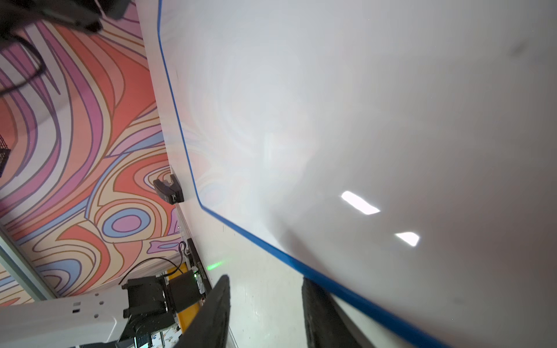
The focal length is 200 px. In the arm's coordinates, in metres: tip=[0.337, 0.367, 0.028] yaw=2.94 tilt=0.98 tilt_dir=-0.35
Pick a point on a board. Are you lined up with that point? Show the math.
Board: at (361, 121)
Going straight down, the gripper lands at: (299, 268)
Offset right in the picture: about 0.028 m
Offset up in the picture: about 0.075 m
Picture right, in the arm's axes = (cos(yaw), sin(yaw)) = (cos(2.94), sin(2.94)) = (-0.980, 0.200)
Picture up, in the arm's axes = (-sin(yaw), cos(yaw)) = (-0.200, -0.980)
Move = offset right * picture right + offset up * picture up = 0.028 * (-0.980, 0.200) + 0.075 * (-0.200, -0.980) = (-0.042, -0.068) m
New position = tip + move = (0.337, 0.367) + (-0.042, -0.068) = (0.295, 0.299) m
Distance to move = sqrt((-0.042)^2 + (-0.068)^2) = 0.080 m
Lined up (within 0.02 m)? 0.080 >= 0.02, so no
